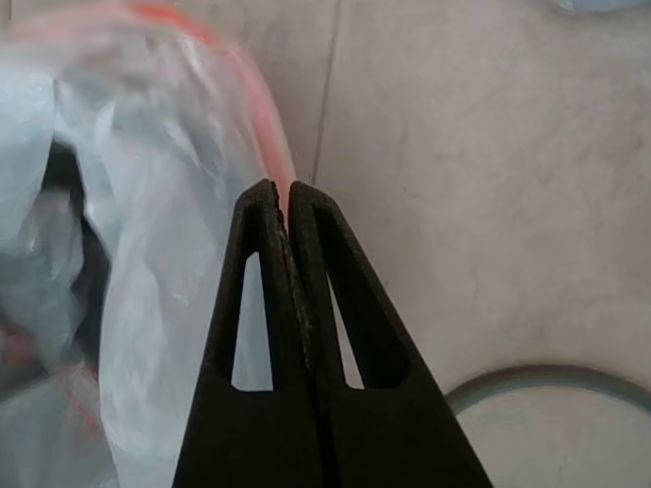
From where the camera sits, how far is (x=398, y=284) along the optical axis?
52.2 cm

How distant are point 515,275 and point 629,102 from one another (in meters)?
0.153

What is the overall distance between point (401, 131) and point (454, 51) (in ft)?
0.237

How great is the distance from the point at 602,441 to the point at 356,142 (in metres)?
0.315

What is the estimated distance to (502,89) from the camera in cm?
48.5

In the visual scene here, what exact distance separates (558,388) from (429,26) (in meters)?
0.310

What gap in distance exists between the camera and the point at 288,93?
501 mm

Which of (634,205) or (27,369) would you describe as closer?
(27,369)

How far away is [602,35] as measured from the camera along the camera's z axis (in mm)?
471

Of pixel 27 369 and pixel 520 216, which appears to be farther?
pixel 520 216

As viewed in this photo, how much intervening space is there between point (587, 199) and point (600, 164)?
2.8 centimetres

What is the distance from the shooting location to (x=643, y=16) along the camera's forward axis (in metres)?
0.467

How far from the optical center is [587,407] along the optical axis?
52.5cm

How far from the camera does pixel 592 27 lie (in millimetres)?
471

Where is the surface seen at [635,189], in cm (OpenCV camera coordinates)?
(23.1, -4.2, 49.0)

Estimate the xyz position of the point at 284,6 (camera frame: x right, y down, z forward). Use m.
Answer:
(-0.034, -0.195, 0.488)

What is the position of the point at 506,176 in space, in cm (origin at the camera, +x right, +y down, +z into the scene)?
(13.9, -5.4, 49.7)

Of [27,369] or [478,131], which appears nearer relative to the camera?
[27,369]

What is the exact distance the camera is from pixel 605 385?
1.701 ft

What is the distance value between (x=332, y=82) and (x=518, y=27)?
0.476ft

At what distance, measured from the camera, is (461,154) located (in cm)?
49.7
